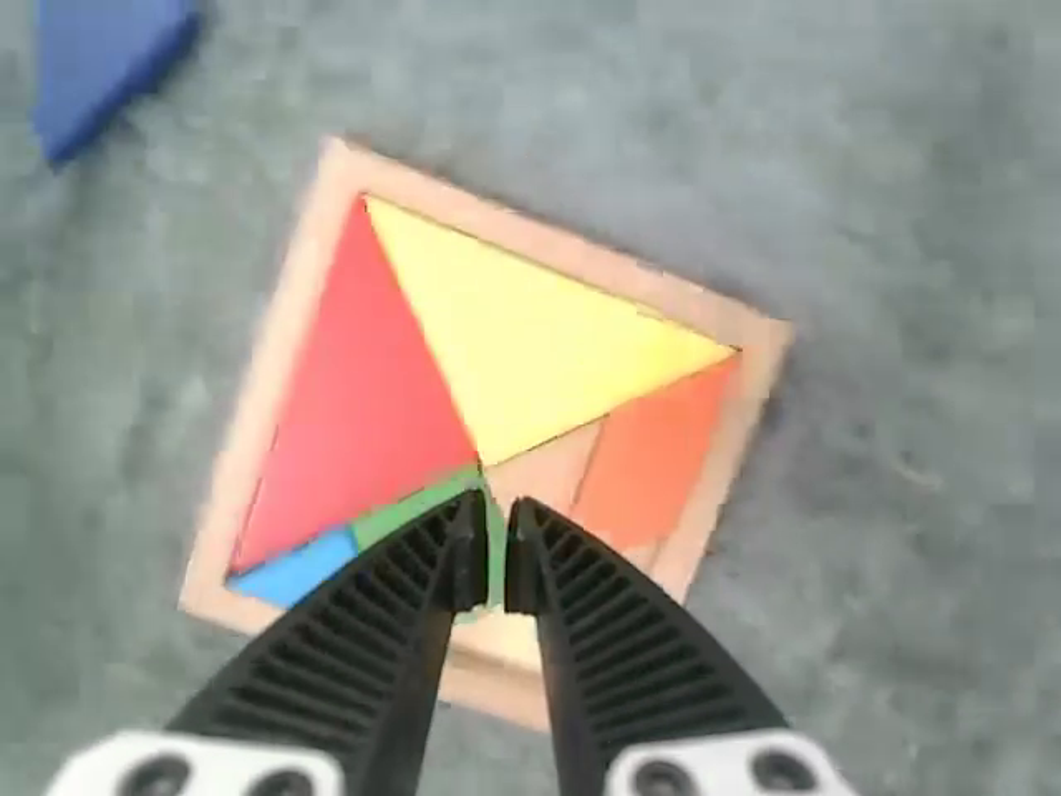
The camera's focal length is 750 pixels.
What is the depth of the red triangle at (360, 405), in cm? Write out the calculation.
True span ≈ 4.6 cm
Edge pixels: (290, 382), (471, 443)
Span in pixels = √((471 − 290)² + (443 − 382)²) = 191 px
Distance = focal length × true span ÷ span in pixels = 750 × 4.6 ÷ 191 = 18.1 cm
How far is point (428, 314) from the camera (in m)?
0.181
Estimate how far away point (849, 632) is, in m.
0.207
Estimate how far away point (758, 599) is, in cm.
20.5
